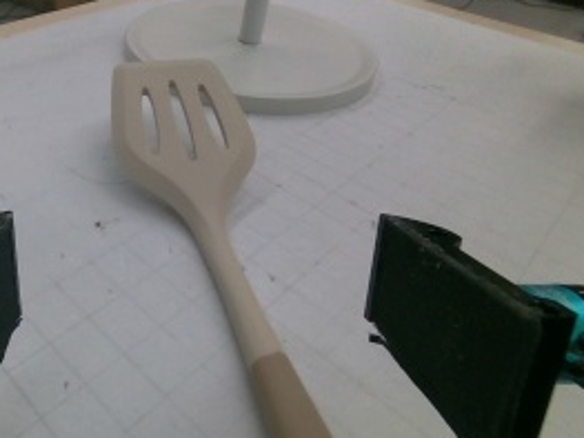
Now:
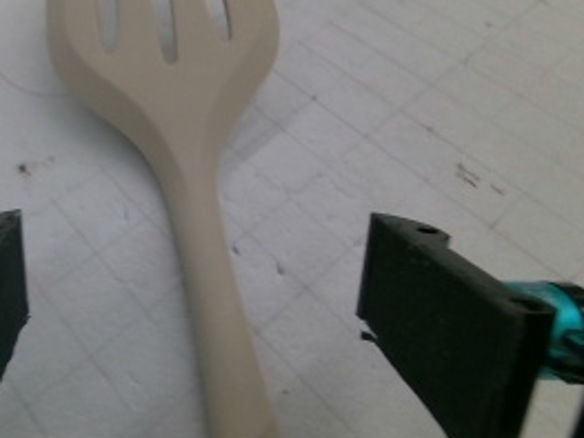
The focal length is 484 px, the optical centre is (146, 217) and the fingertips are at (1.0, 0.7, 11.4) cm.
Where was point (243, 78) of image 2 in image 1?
[237, 170]
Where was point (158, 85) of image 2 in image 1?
[187, 172]
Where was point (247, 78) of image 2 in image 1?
[239, 170]
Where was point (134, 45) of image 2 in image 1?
[170, 150]
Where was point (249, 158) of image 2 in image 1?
[244, 219]
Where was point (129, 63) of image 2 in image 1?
[168, 159]
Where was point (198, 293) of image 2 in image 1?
[225, 290]
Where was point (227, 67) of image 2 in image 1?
[227, 163]
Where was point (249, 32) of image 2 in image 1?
[238, 144]
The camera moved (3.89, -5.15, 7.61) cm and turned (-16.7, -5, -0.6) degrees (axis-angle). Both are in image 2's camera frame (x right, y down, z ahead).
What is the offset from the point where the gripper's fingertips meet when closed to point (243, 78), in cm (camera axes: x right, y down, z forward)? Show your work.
Same point in image 1: (237, 170)
Lens distortion: small
With the camera's turn undone = (237, 170) rotated by (16.7, 5, 0.6) degrees = (292, 17)
Shift in y = 17 - 78 = -61 px
Pixels from centre = 17 - 217 = -200 px
Depth = (focal length · move down - pixels from centre · move ahead) / shift = (484 · (-5.15) - (-200) · 7.61) / (-61) = (-2492.6 - (-1522)) / (-61) = -970.6 / (-61) = 15.9 cm
Right of the camera = (x - centre x) · depth / focal length = (243 - 146) · 15.9 / 484 = 3.2 cm
Down from the camera = (y - centre y) · depth / focal length = (78 - 217) · 15.9 / 484 = -4.6 cm
Offset = (right, down, depth) - fingertips = (3.2, -4.6, 15.9) - (1.0, 0.7, 11.4) = (2.2, -5.3, 4.5) cm
Would closing now pinch that exact spot? no
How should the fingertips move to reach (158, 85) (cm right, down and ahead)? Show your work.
Same point in image 1: (187, 172)
Lens distortion: small
With the camera's turn undone = (187, 172) rotated by (16.7, 5, 0.6) degrees = (236, 20)
Shift in x = 236 - 158 = 78 px
Pixels from centre = 236 - 146 = 90 px
Depth = (focal length · move right - pixels from centre · move ahead) / shift = (484 · 3.89 - 90 · 7.61) / 78 = (1882.76 - 684.9) / 78 = 1197.86 / 78 = 15.4 cm
Right of the camera = (x - centre x) · depth / focal length = (158 - 146) · 15.4 / 484 = 0.4 cm
Down from the camera = (y - centre y) · depth / focal length = (85 - 217) · 15.4 / 484 = -4.2 cm
Offset = (right, down, depth) - fingertips = (0.4, -4.2, 15.4) - (1.0, 0.7, 11.4) = (-0.6, -4.9, 4.0) cm
Would closing now pinch that exact spot? no
